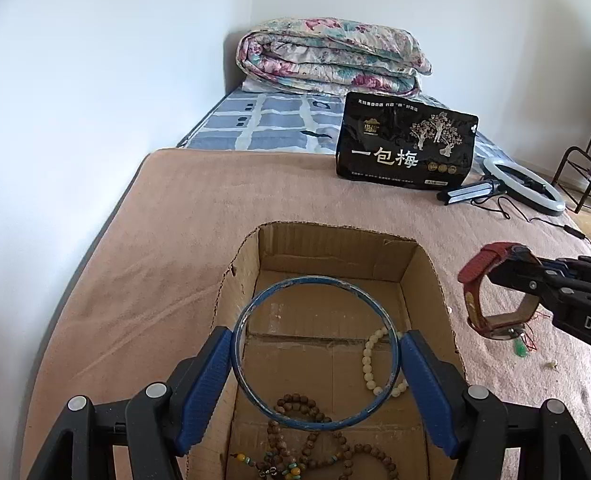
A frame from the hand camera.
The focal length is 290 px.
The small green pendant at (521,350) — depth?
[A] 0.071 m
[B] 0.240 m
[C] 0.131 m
B
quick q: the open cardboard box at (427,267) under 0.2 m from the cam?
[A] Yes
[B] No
B
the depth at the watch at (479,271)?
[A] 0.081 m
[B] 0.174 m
B
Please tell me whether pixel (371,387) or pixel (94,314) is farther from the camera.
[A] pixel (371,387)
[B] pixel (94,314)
B
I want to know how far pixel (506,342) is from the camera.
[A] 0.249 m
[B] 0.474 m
A
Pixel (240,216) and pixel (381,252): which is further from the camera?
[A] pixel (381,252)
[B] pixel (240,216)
B
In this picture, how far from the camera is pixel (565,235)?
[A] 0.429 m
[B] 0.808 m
A
